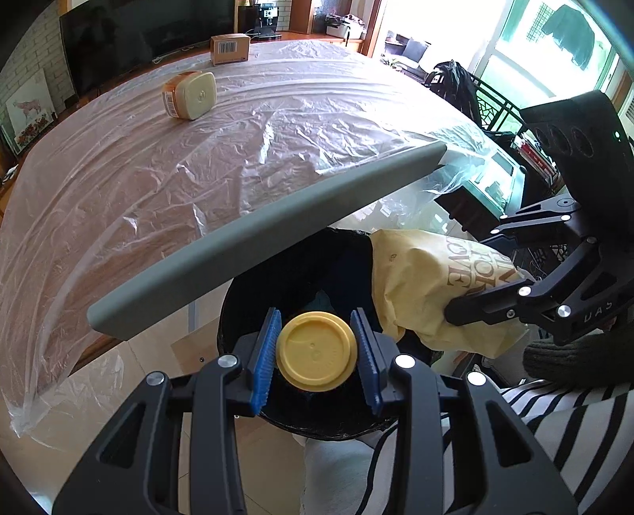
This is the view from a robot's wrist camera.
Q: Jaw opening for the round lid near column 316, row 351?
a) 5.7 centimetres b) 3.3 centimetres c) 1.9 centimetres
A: b) 3.3 centimetres
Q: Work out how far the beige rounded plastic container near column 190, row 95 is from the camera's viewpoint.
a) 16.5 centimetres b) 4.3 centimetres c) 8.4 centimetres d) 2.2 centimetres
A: a) 16.5 centimetres
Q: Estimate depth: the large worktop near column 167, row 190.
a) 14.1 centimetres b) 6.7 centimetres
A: a) 14.1 centimetres
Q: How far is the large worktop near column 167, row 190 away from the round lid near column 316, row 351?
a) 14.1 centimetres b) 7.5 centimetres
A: a) 14.1 centimetres
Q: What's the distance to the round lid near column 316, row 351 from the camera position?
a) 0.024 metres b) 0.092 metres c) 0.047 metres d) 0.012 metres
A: b) 0.092 metres
